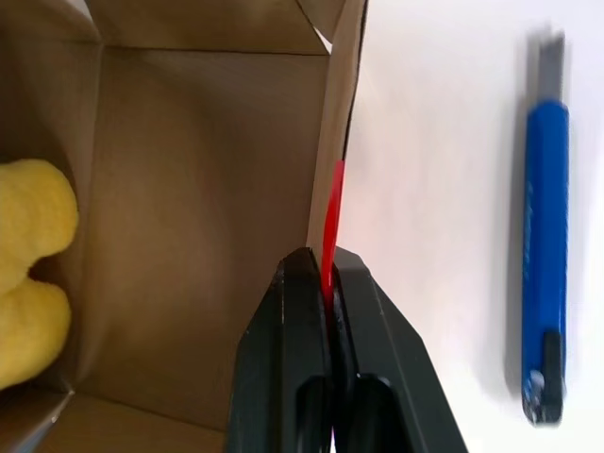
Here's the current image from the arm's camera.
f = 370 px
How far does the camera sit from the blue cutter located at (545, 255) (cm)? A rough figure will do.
14 cm or so.
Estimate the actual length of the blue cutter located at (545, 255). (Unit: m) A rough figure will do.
I'd put the blue cutter located at (545, 255) at 0.15 m.
